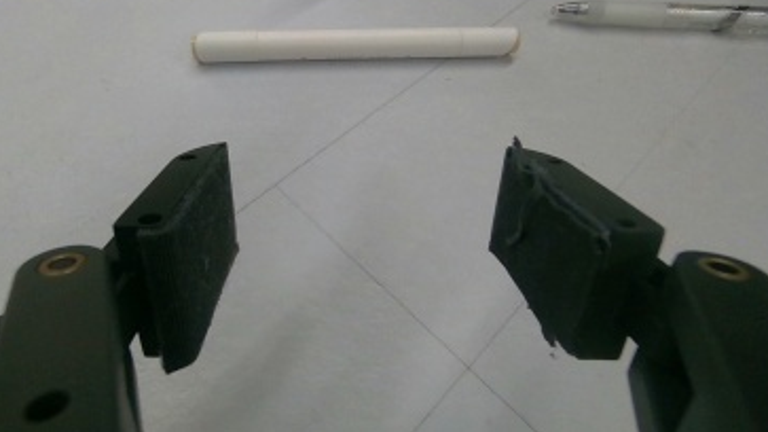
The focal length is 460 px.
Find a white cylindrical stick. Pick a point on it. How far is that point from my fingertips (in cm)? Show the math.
Where the fingertips would meet: at (354, 202), depth: about 10.8 cm
White cylindrical stick: at (392, 43), depth: about 20.2 cm
Ahead = object depth - fingertip depth = 20.2 - 10.8 = 9.4 cm
Right of the fingertips: about 2.1 cm
Down from the fingertips: about -7.4 cm
Distance = sqrt(ahead^2 + right^2 + down^2) = sqrt(9.4^2 + 2.1^2 + (-7.4)^2) = 12.1 cm
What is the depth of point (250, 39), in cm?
19.7
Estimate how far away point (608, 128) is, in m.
0.196
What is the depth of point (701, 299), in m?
0.065
